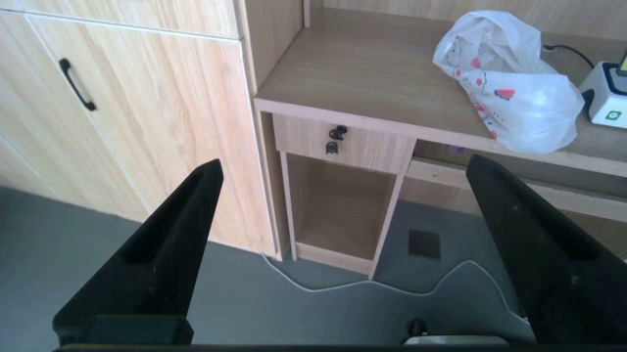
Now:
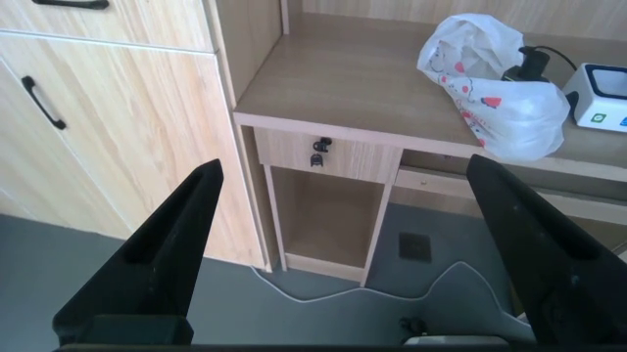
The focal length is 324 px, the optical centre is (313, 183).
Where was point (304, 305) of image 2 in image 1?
[312, 295]
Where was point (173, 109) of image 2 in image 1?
[197, 93]
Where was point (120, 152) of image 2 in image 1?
[145, 134]
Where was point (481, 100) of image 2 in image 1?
[495, 92]
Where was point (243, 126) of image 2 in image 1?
[262, 112]
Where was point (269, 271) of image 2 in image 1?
[280, 259]
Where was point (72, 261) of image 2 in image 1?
[92, 241]
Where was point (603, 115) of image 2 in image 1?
[619, 113]
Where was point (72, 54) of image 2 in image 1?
[107, 38]
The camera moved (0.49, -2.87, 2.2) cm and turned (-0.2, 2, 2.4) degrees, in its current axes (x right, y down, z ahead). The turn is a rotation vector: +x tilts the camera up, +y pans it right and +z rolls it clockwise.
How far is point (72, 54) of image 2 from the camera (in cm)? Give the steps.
Match in image 1: (107, 38)
Lens distortion: small
Without the rotation = (107, 38) rotated by (0.2, -2, -2.4) degrees = (84, 42)
Parallax in x = 84 - 72 = 12 px
Pixels from centre = 84 - 313 = -229 px
Depth = (focal length × move right - pixels from centre × move ahead) / parallax = (324 × 0.49 - (-229) × 2.2) / 12 = (158.76 - (-503.8)) / 12 = 662.56 / 12 = 55.2 cm
